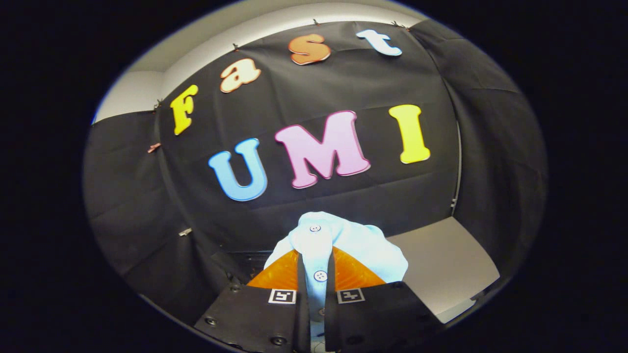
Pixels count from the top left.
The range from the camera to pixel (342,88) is 56 cm.
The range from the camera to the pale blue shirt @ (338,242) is 14 cm.
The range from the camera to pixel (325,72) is 54 cm.
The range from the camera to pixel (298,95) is 59 cm.
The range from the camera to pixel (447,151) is 58 cm.
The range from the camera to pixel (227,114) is 63 cm.
